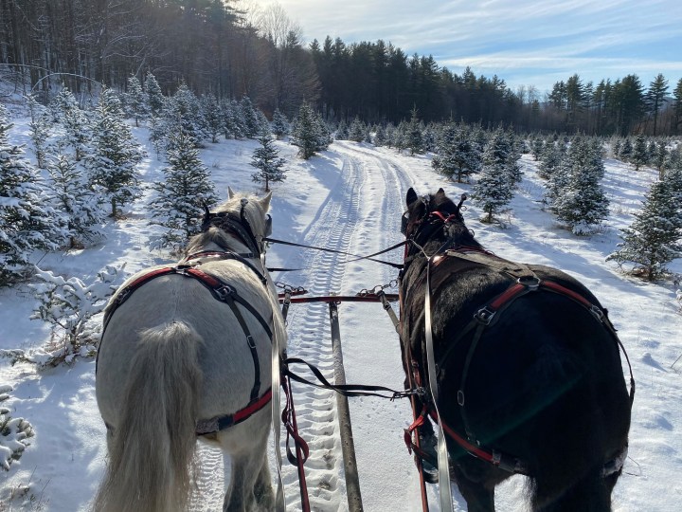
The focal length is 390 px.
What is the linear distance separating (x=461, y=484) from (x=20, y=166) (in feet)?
24.6

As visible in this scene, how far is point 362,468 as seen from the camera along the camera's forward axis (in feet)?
10.8

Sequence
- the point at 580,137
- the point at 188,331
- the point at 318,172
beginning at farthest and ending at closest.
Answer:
the point at 580,137 > the point at 318,172 > the point at 188,331

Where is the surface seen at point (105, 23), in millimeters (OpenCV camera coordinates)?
(-20325, -20079, 33312)

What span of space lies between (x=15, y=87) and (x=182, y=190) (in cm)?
2774

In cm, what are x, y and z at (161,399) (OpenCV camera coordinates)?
(-77, 62, 166)

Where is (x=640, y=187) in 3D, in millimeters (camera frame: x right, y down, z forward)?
(17144, -3927, 22062)

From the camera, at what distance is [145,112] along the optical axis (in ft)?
89.6

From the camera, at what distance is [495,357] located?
1748mm

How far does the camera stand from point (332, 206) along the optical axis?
45.8 ft

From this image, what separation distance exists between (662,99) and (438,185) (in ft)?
211

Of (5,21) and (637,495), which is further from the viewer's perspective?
(5,21)

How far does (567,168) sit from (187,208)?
17.3m

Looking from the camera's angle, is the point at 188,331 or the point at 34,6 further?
the point at 34,6

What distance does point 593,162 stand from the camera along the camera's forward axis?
681 inches

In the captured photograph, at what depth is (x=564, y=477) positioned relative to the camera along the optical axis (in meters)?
1.55

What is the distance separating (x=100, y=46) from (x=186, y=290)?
42.0 m

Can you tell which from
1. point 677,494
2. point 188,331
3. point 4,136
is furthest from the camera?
point 4,136

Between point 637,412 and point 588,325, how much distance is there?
10.8ft

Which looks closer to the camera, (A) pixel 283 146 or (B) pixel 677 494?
(B) pixel 677 494

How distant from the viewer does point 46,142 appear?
14.5m

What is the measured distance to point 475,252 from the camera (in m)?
2.71

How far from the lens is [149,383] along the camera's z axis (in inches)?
66.2
